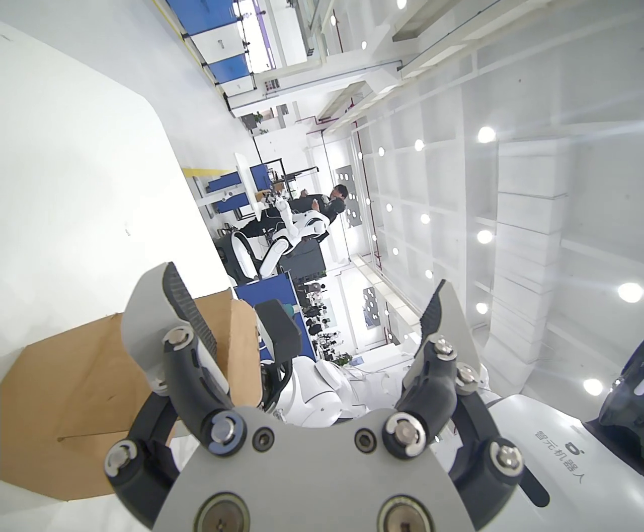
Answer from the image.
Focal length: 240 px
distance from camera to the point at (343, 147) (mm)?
6129 millimeters

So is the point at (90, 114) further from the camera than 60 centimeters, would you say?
no

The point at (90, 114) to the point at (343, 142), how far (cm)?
669.5 centimeters

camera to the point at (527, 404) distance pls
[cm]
38.9 centimeters

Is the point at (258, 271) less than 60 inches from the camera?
no

